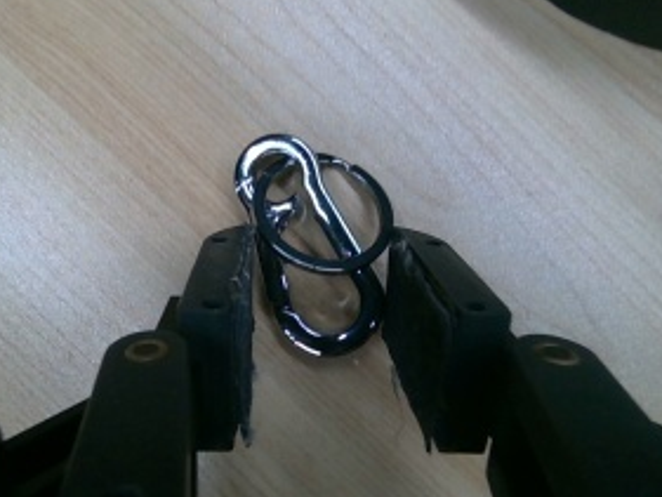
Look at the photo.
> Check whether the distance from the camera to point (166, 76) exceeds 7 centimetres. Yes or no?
Yes.
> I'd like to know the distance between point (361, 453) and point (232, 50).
9.4 centimetres.
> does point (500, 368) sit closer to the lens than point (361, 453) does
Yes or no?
Yes.
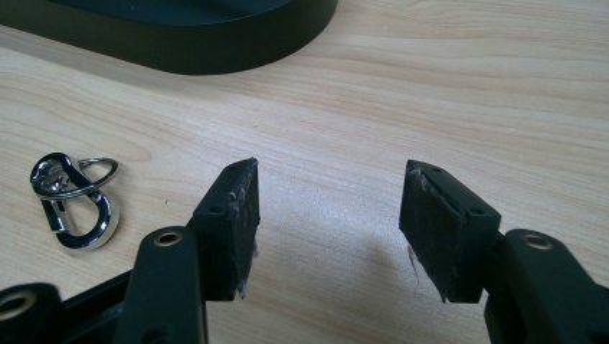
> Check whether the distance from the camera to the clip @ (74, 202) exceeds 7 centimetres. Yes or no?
Yes.
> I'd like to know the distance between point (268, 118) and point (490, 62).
12.5 centimetres.
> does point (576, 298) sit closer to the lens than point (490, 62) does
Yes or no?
Yes.
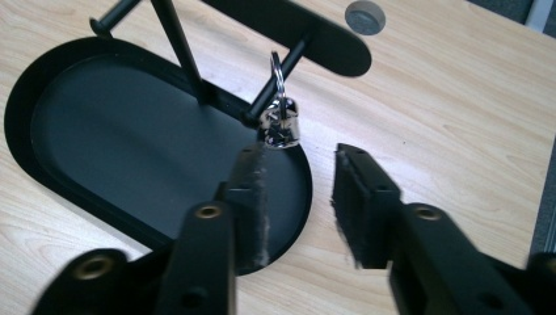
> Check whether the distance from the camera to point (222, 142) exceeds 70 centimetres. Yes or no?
No.
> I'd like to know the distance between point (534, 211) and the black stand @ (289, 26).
34.3 centimetres.
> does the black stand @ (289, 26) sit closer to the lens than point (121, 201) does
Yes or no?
Yes.
